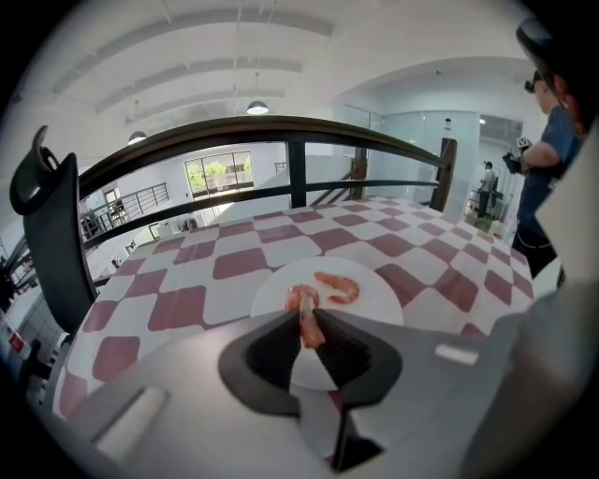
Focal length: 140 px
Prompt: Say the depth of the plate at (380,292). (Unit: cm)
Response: Roughly 14.0 cm.

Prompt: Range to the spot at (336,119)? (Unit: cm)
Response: Maybe 243.9 cm.

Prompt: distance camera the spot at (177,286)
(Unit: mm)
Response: Somewhere near 159 mm.

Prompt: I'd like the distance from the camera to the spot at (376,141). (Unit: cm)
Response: Estimated at 49.2 cm.

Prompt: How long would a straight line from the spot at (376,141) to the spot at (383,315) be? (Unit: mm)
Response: Just about 666 mm.

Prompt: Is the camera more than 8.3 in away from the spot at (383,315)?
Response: No.

